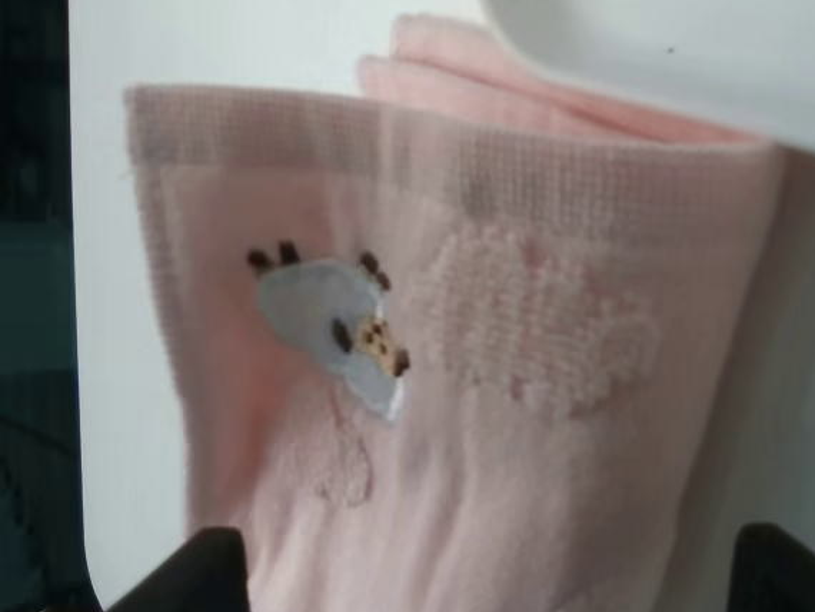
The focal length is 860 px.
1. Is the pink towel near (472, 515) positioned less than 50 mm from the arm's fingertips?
yep
